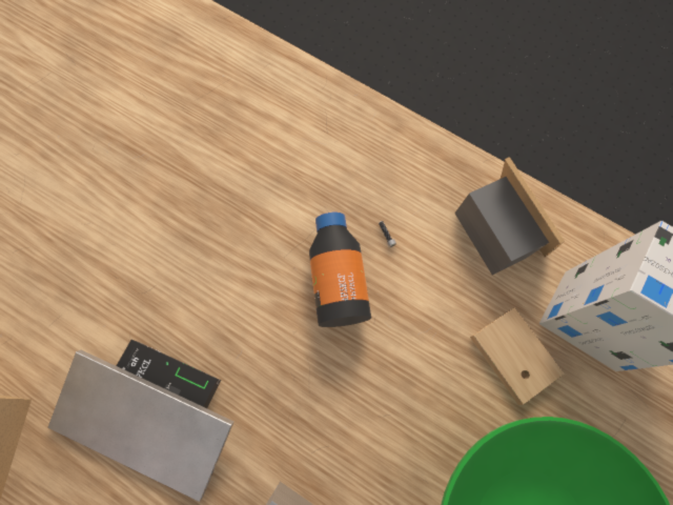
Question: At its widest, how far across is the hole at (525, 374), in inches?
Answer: around 0.3 in

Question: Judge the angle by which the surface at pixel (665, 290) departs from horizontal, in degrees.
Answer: around 0 deg

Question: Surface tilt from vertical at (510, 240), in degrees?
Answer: around 90 deg

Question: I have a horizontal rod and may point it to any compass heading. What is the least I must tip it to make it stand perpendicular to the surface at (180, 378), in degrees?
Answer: around 90 deg

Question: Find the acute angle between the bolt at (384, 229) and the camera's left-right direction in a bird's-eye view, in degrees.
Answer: around 66 deg

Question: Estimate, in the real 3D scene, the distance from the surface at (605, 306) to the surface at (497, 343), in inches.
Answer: around 4.2 in

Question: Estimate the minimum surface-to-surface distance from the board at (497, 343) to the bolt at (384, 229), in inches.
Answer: around 4.6 in

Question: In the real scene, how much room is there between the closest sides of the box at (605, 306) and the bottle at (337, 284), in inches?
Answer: around 6.7 in

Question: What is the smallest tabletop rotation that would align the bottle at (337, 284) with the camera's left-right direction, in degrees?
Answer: around 82 deg

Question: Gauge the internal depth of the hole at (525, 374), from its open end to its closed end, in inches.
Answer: around 0.4 in

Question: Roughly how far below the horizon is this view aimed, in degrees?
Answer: around 72 deg

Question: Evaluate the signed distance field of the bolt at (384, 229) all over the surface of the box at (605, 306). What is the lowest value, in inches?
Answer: around 6.4 in

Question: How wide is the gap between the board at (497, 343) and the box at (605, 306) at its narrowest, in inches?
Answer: around 0.6 in

